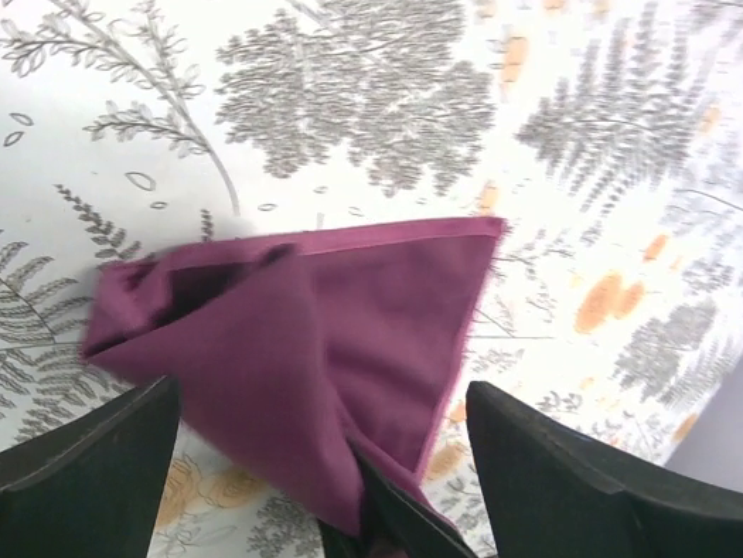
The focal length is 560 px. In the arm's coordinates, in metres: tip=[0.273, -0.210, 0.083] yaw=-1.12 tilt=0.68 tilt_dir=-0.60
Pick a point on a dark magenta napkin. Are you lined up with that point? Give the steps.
Dark magenta napkin: at (306, 342)
Going straight down, the gripper lands at: (267, 343)
Error right in the picture ≈ 0.011 m
Error up in the picture ≈ -0.002 m
Picture right, in the arm's axes = (cos(yaw), sin(yaw)) = (cos(-1.12), sin(-1.12)) = (0.436, -0.900)
Picture up, in the arm's axes = (-sin(yaw), cos(yaw)) = (0.900, 0.436)
Move = error right × picture right + error up × picture up = 0.011 × (0.436, -0.900) + (-0.002) × (0.900, 0.436) = (0.003, -0.011) m
Goal = tip + move = (0.273, -0.210) + (0.003, -0.011) = (0.276, -0.221) m
Distance to move = √(0.003² + (-0.011)²) = 0.011 m
Lined up (within 0.02 m)? 0.011 < 0.02, so yes
